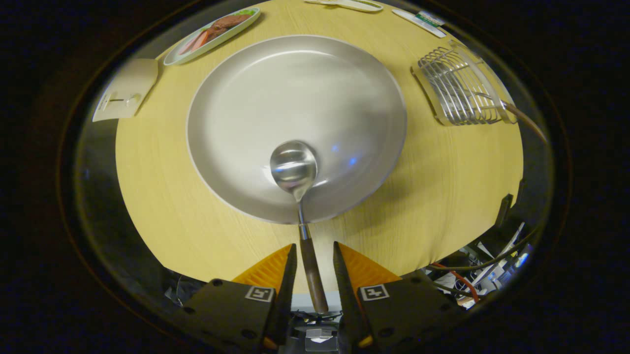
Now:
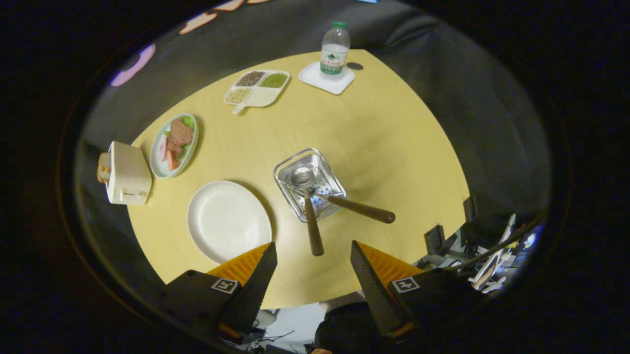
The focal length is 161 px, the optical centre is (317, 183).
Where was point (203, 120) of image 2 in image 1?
[267, 11]
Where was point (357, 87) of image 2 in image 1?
out of view
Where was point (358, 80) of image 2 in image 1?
out of view
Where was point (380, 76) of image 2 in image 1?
out of view
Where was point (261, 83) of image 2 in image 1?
out of view
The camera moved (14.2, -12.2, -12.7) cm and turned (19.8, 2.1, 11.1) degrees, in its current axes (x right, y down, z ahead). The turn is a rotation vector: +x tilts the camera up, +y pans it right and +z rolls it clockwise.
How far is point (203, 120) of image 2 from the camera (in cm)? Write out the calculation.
Same point in image 1: (267, 11)
Lens distortion: too large to triangulate
Depth ≈ 32.6 cm
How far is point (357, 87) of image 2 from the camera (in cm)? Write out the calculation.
Same point in image 1: out of view, so can't triangulate
Depth ≈ 34.9 cm
